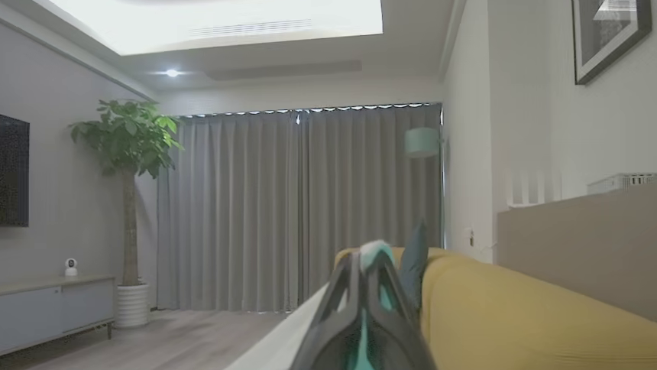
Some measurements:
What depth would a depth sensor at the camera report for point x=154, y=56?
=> 3.73 meters.
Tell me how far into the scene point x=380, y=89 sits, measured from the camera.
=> 3.99 meters.
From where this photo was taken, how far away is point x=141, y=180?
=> 4.02 meters.
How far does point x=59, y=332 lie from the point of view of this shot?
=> 2.47 meters.
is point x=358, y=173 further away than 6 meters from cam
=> No.
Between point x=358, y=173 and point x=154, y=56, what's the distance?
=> 2.17 meters.
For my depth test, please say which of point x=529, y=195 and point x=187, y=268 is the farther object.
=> Point x=187, y=268.
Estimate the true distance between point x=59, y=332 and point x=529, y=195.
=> 2.96 meters.
